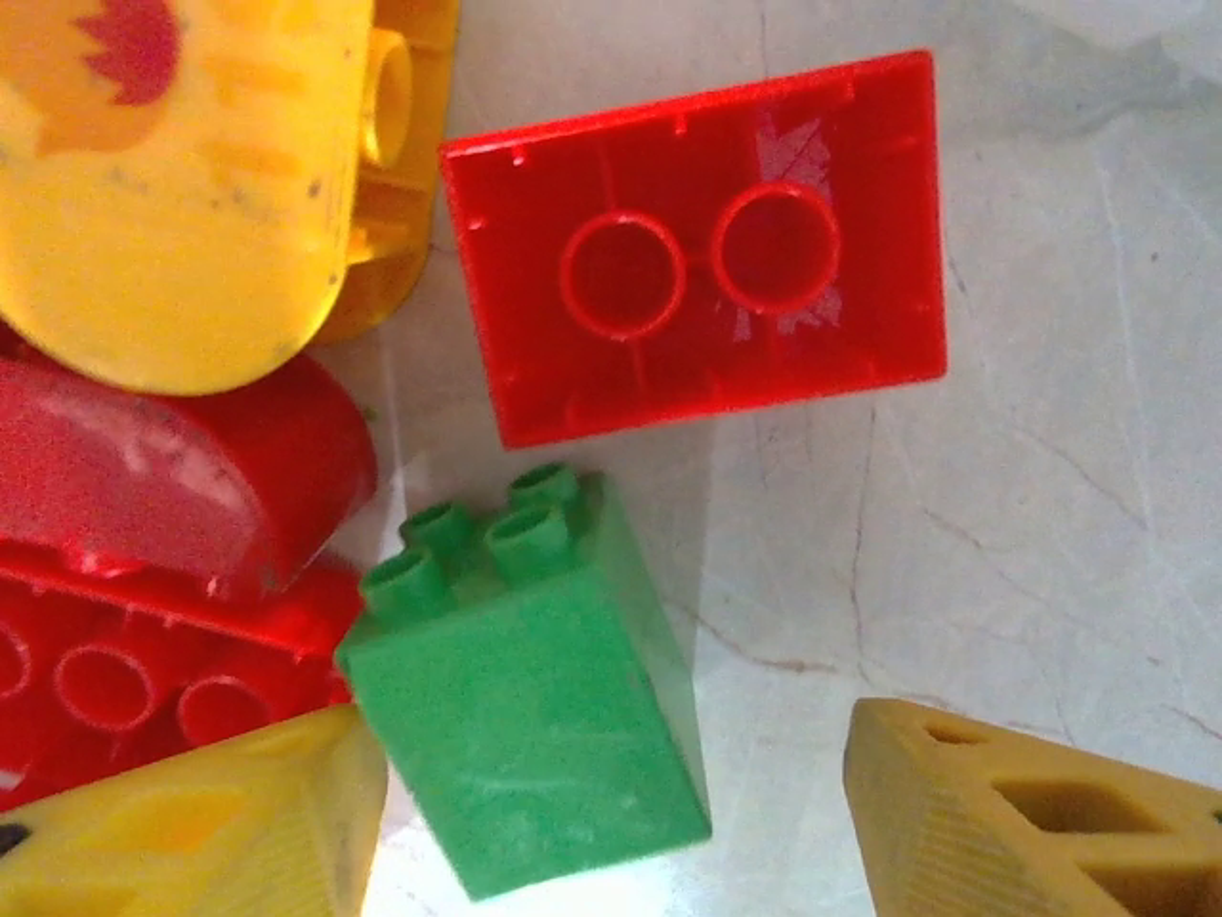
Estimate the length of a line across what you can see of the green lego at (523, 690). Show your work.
Real span: about 4.9 cm
Edge pixels: (448, 504), (595, 869)
Apparent span = sqrt((595 - 448)^2 + (869 - 504)^2) = 393 px
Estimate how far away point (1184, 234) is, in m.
0.095
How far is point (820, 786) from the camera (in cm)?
12.3
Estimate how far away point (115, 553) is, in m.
0.079
